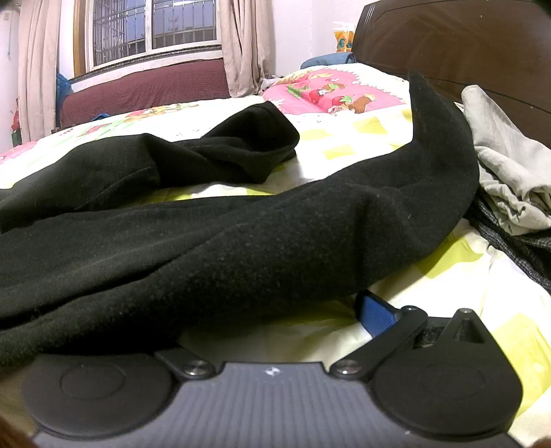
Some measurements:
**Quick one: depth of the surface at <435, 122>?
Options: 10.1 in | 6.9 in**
6.9 in

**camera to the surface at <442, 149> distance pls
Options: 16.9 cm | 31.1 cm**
16.9 cm

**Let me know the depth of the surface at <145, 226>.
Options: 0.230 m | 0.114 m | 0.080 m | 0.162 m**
0.162 m

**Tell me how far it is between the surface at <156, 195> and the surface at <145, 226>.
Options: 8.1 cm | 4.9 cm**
8.1 cm

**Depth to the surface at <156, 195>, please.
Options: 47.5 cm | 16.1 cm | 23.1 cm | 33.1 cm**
23.1 cm

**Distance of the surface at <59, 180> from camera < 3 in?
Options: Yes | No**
No

